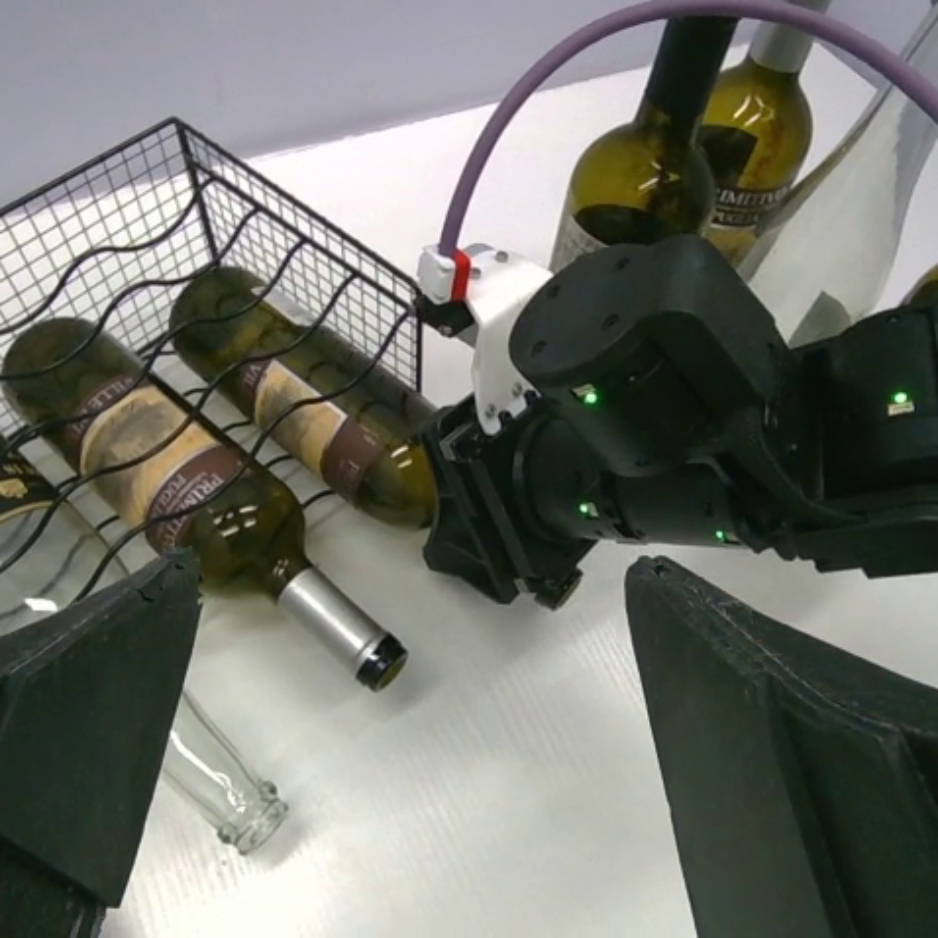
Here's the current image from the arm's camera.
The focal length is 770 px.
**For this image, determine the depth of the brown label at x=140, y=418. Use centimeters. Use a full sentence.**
The estimated depth of the brown label at x=140, y=418 from the camera is 41 centimeters.

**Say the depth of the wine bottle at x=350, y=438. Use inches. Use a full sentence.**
From where the picture was taken, the wine bottle at x=350, y=438 is about 17 inches away.

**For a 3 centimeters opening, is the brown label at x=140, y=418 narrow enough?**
no

